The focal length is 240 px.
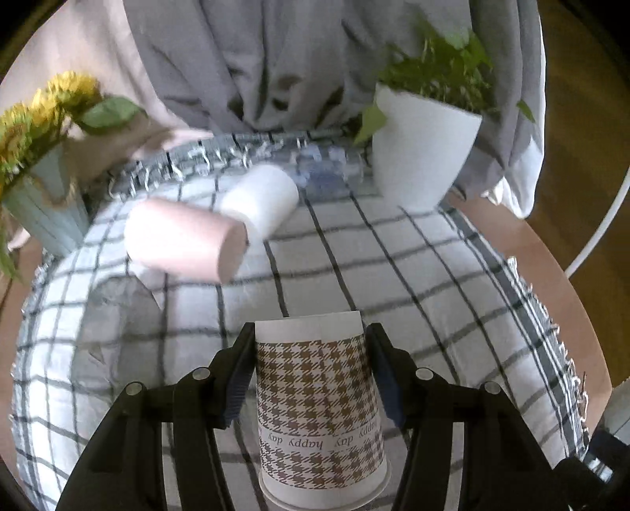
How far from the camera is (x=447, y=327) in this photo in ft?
0.623

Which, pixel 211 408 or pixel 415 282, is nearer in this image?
pixel 211 408

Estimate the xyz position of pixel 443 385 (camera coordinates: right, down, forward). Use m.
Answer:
(0.045, 0.041, 0.067)

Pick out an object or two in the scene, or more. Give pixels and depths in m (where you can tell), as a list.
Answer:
- checked cloth (414, 275): 0.227 m
- paper cup (319, 409): 0.081 m
- sunflower vase (43, 197)
- white cup (260, 201): 0.214 m
- pink cup (185, 240): 0.174 m
- white plant pot (421, 149): 0.224 m

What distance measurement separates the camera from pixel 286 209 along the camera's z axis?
24.0 cm

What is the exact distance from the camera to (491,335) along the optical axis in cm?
18.2

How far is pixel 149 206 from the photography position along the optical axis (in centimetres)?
17.7

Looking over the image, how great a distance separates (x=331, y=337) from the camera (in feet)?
0.304

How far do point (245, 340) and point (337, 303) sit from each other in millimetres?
118

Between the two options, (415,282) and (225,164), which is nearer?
(415,282)

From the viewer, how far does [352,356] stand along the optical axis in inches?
3.64

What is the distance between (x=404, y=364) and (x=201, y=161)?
0.382 metres

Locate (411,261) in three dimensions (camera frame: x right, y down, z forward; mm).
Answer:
(104, -5, 238)

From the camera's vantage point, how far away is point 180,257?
0.582 feet

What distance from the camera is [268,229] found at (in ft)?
0.748

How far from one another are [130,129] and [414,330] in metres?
0.464

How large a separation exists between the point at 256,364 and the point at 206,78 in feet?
1.209

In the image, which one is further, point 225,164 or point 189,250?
point 225,164
